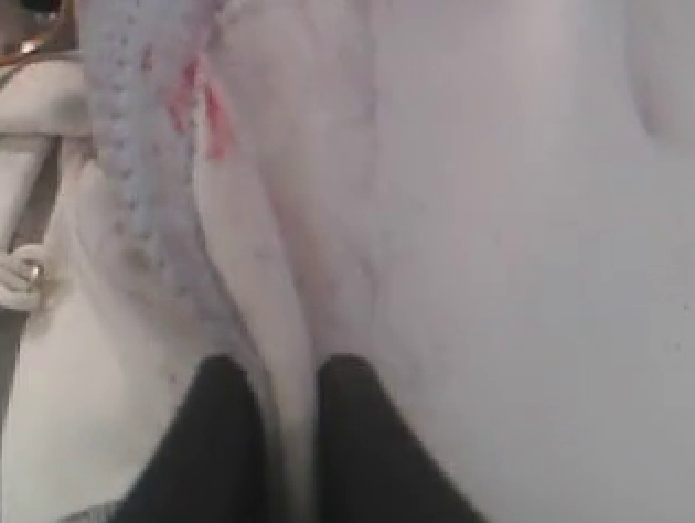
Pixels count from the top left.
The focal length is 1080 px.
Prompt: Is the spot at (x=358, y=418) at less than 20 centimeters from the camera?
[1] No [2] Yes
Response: [2]

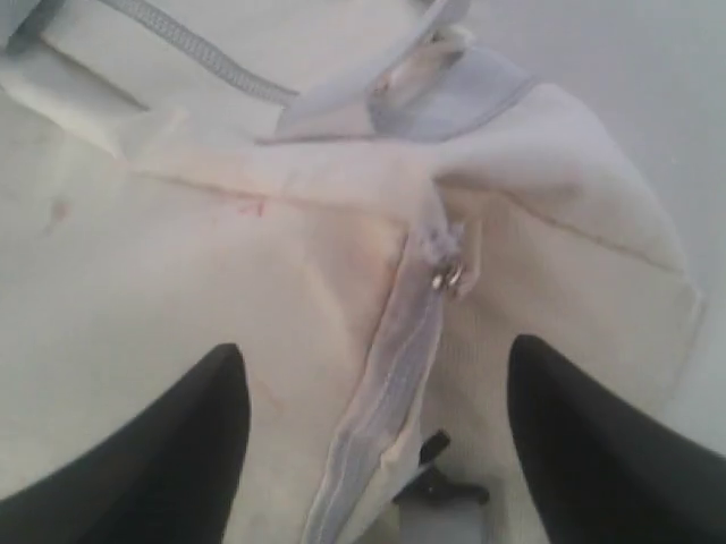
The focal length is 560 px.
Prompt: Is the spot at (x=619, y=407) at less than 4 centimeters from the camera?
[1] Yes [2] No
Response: [2]

